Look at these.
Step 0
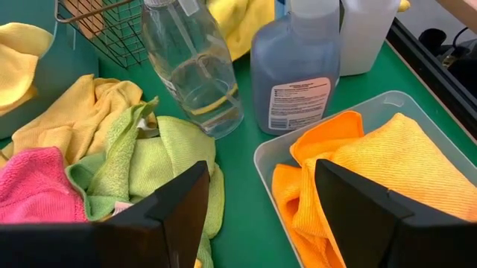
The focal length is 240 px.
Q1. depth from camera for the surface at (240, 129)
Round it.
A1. 35 centimeters

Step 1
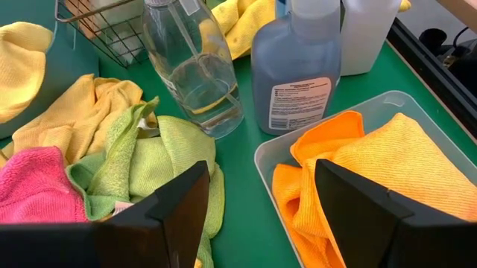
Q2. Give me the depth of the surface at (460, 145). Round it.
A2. 30 centimeters

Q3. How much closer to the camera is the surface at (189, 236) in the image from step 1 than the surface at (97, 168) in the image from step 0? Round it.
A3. 22 centimeters

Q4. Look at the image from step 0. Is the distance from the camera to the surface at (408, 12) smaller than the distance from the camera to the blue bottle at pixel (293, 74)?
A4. No

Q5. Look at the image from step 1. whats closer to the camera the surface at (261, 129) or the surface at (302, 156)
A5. The surface at (302, 156)

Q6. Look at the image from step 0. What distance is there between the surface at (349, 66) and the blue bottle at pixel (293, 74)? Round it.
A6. 16 centimeters

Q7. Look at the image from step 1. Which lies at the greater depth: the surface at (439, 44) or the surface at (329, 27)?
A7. The surface at (439, 44)

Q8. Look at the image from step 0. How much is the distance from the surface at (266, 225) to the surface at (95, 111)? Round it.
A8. 28 centimeters

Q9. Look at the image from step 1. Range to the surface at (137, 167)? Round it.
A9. 28 centimeters

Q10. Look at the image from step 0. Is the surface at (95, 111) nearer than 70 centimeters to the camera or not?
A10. Yes

